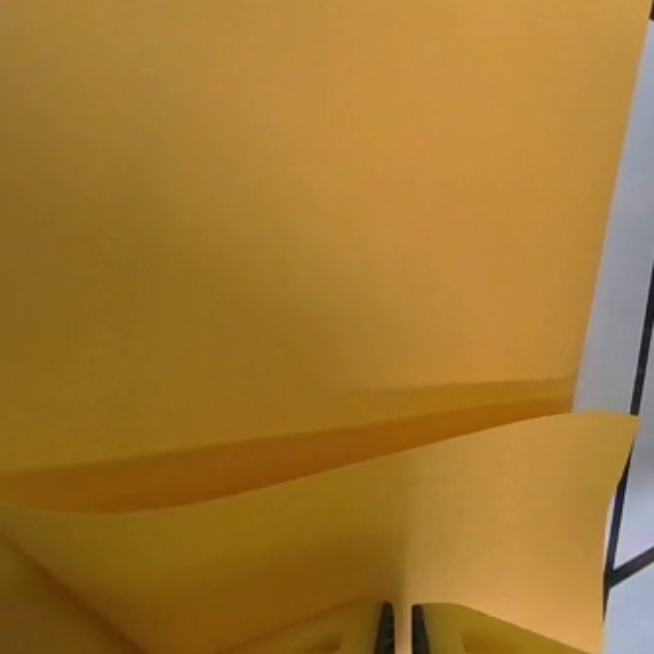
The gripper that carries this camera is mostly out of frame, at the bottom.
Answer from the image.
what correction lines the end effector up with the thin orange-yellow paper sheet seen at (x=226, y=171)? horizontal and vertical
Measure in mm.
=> Left by 16 mm, up by 56 mm
